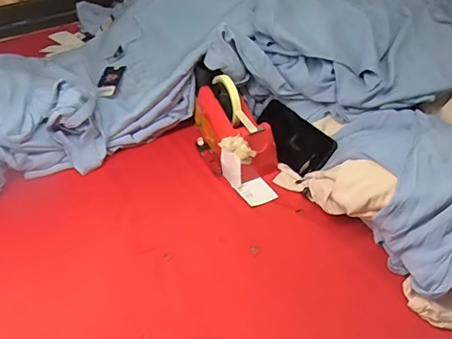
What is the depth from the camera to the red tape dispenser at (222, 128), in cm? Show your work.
Edges: (199, 89), (276, 171)
True size across the line of sight ≈ 19.7 cm
Size in the image = √((276 − 199)² + (171 − 89)²) = 112 px
Focal length ≈ 420 px
Distance = focal length × true size ÷ size in the image = 420 × 19.7 ÷ 112 = 73.9 cm
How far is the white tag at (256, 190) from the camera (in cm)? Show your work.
Edges: (234, 188), (278, 197)
True size across the line of sight ≈ 7.3 cm
Size in the image = √((278 − 234)² + (197 − 188)²) = 45 px
Distance = focal length × true size ÷ size in the image = 420 × 7.3 ÷ 45 = 68.1 cm
